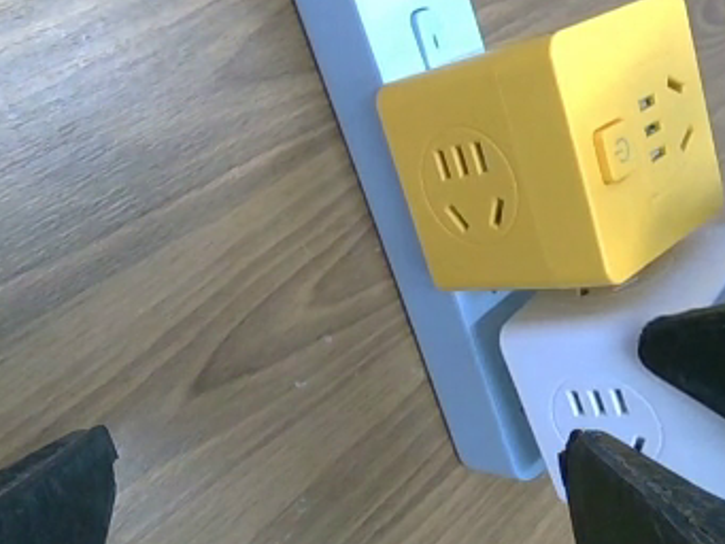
> Is the yellow cube socket closer to the right or left edge of the photo?
right
> Should the camera swing left or right to carry the yellow cube socket away from the centre of the view?
left
